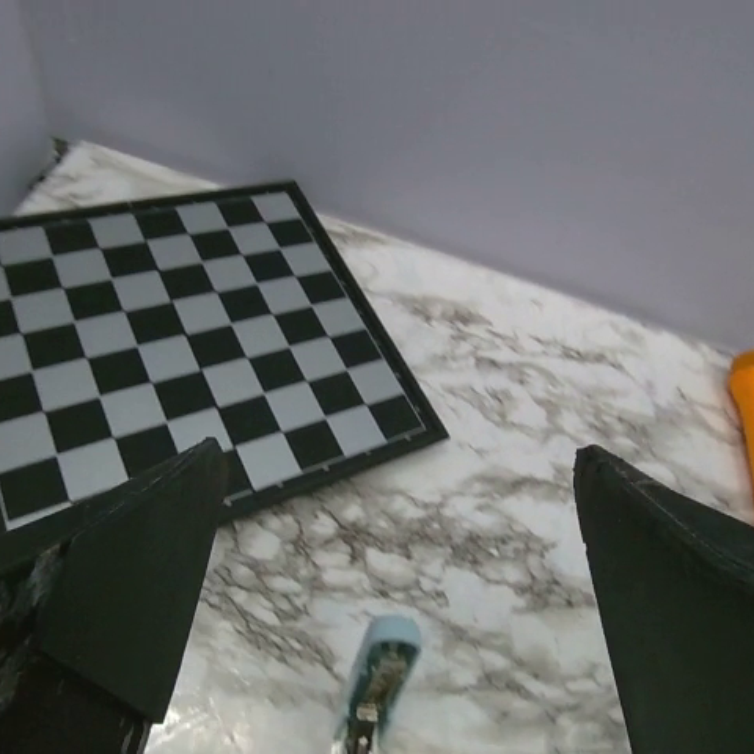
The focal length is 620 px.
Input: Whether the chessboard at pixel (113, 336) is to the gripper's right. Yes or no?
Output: No
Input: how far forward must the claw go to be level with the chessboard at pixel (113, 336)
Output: 9.6 inches
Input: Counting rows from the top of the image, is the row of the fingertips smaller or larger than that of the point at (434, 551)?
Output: Smaller
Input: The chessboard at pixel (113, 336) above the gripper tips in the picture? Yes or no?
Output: Yes
